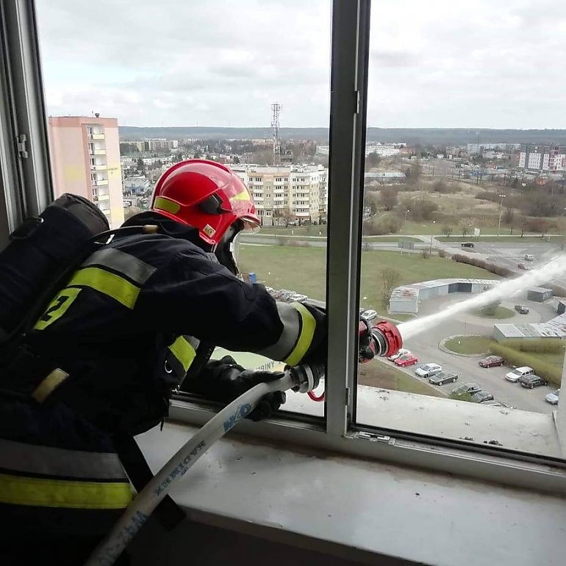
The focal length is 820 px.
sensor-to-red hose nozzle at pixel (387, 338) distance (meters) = 2.27
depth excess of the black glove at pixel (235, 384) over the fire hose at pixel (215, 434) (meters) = 0.41
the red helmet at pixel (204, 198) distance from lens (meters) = 2.24
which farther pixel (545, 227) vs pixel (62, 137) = pixel (62, 137)
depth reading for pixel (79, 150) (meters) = 2.62
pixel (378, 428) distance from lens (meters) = 2.30
